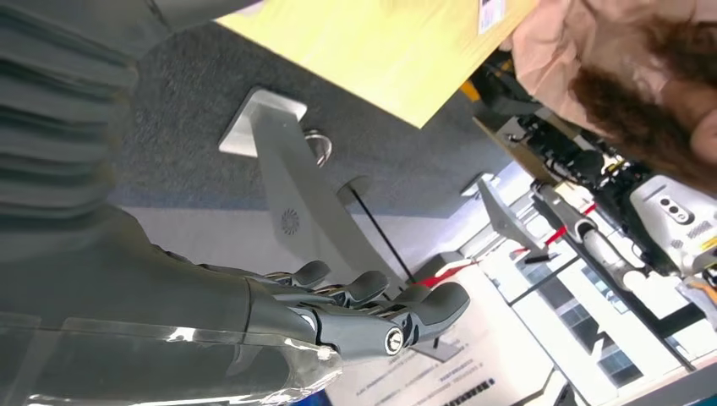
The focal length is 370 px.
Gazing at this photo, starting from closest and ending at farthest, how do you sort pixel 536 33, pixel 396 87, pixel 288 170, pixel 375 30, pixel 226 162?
pixel 375 30 < pixel 396 87 < pixel 536 33 < pixel 288 170 < pixel 226 162

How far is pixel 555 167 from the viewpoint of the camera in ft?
6.249

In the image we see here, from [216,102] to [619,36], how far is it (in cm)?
129.6

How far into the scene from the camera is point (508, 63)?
1126mm

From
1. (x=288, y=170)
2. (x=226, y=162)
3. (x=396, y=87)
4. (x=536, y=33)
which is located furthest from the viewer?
(x=226, y=162)

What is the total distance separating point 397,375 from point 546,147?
517.9 cm

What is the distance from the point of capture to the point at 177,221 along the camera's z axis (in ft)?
6.136

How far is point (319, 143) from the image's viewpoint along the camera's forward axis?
77.14 inches

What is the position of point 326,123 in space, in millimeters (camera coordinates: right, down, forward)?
(-159, -435, 1882)

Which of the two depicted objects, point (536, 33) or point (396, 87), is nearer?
point (396, 87)

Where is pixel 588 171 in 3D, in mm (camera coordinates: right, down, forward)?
(1089, -170, 1707)

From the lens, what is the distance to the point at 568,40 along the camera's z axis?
0.918 meters

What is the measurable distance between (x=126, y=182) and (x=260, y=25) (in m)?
1.373

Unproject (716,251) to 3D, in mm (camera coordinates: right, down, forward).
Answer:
(1387, 172, 1395)

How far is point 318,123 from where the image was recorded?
1.851 metres

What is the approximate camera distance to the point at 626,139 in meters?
0.842

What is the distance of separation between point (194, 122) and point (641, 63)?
1422 mm

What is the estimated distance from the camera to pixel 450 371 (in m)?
5.593

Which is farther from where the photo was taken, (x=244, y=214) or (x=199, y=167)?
(x=244, y=214)

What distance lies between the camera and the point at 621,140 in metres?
0.857

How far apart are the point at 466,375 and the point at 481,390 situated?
0.275 metres

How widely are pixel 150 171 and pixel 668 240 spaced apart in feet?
7.204

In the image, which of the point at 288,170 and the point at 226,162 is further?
the point at 226,162
